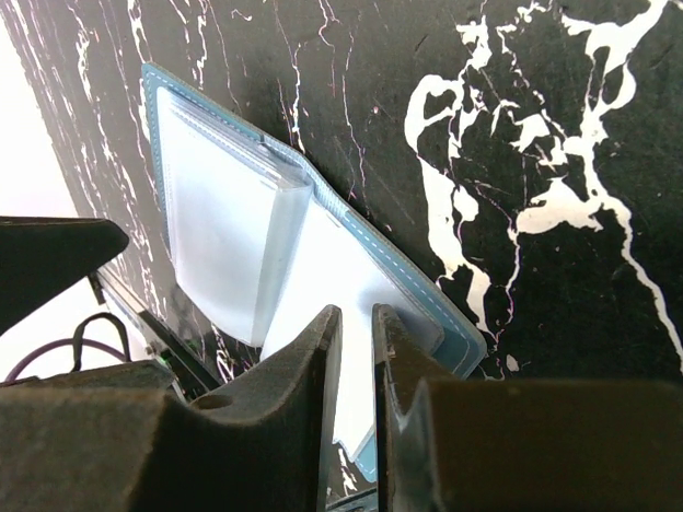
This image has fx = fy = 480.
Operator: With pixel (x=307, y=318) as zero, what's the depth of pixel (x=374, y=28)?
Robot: about -6 cm
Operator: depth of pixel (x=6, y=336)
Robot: about 62 cm
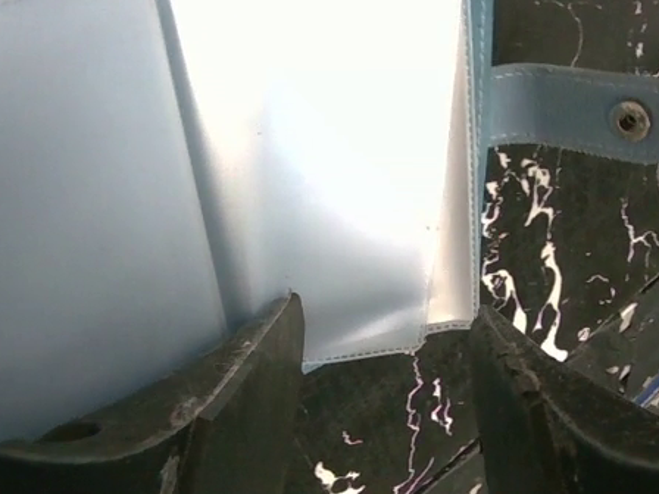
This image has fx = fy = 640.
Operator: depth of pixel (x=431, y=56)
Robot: about 13 cm
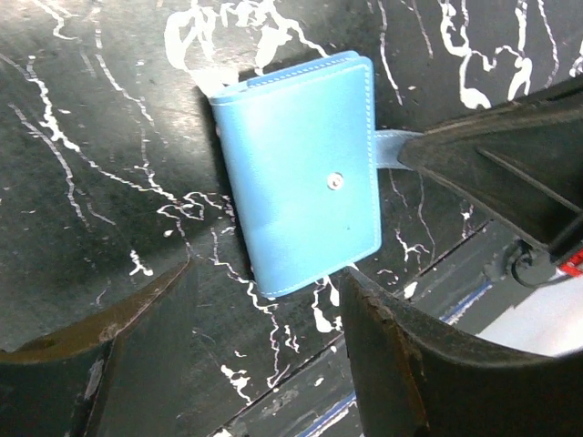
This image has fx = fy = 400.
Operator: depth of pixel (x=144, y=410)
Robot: about 9 cm
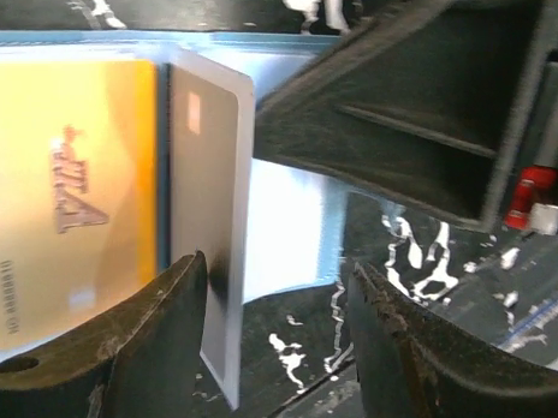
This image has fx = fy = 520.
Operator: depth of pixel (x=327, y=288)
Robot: about 24 cm
